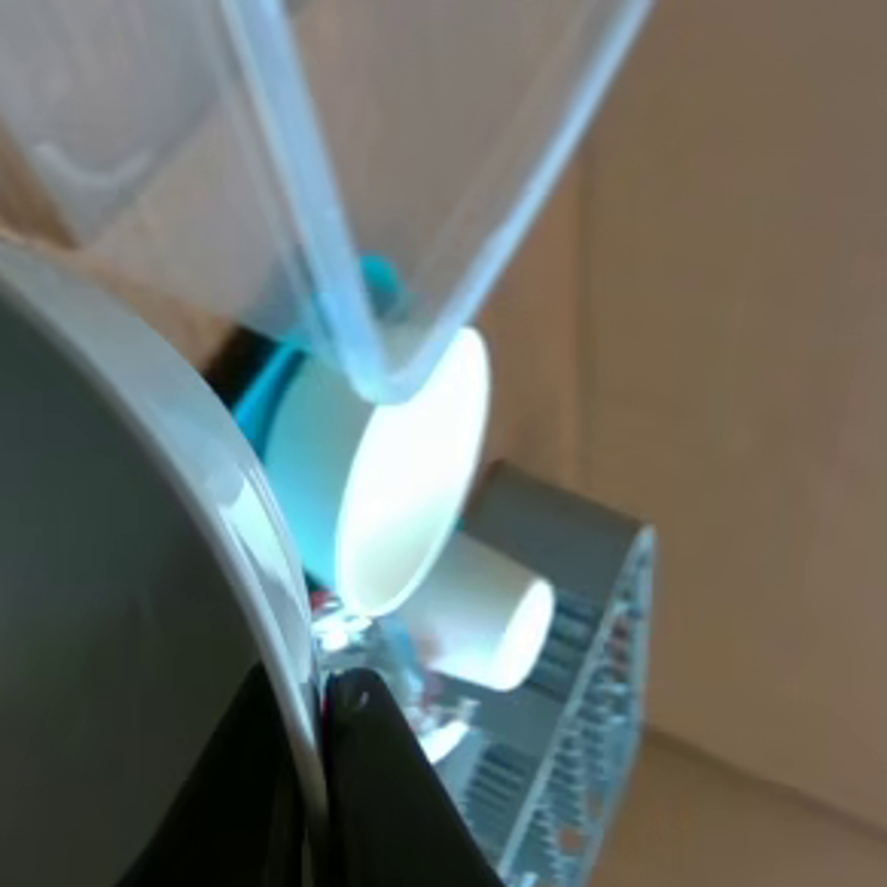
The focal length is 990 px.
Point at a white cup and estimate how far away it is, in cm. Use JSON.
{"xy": [477, 614], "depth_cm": 46.0}
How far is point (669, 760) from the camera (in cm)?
124.8
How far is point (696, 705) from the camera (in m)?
1.153
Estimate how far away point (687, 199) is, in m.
0.605
